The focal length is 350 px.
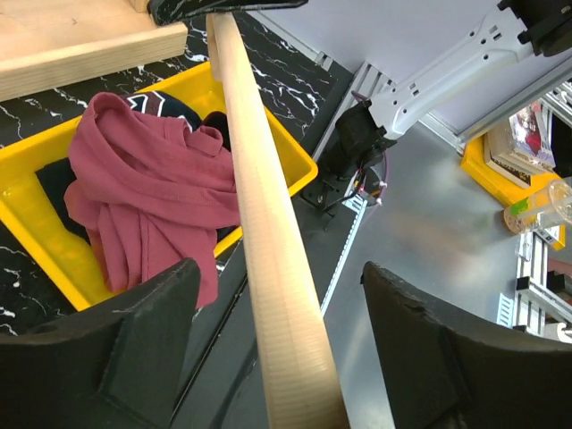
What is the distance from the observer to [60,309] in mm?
405

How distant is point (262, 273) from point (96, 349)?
5.1 cm

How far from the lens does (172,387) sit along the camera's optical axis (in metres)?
0.114

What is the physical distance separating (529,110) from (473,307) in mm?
522

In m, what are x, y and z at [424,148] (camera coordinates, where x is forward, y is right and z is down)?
(0.765, 0.303, -0.152)

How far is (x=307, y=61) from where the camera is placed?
71.9 centimetres

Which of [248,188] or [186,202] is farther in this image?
[186,202]

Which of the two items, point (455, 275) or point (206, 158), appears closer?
point (206, 158)

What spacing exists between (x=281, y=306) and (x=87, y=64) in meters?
0.546

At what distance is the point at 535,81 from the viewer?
668 mm

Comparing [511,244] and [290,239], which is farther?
[511,244]

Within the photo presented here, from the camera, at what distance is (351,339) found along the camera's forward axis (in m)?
0.533

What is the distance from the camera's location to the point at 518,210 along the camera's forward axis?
0.743 m

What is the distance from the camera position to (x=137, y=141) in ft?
1.234

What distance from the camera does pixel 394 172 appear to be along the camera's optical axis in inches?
27.59

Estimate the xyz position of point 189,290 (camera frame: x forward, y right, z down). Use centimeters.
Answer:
(13.2, -3.7, 2.7)

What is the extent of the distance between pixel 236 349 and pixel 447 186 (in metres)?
0.558

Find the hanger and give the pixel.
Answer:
(263, 195)
